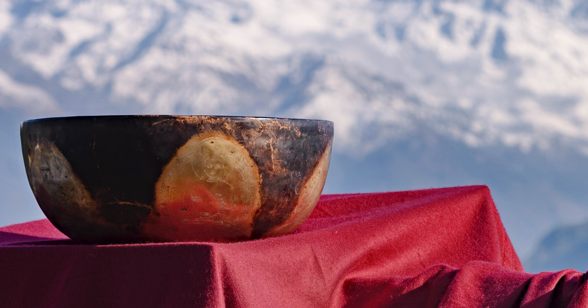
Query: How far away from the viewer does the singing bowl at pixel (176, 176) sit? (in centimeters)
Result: 50.6 centimeters.
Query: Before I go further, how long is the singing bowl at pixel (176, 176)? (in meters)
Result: 0.200 meters.
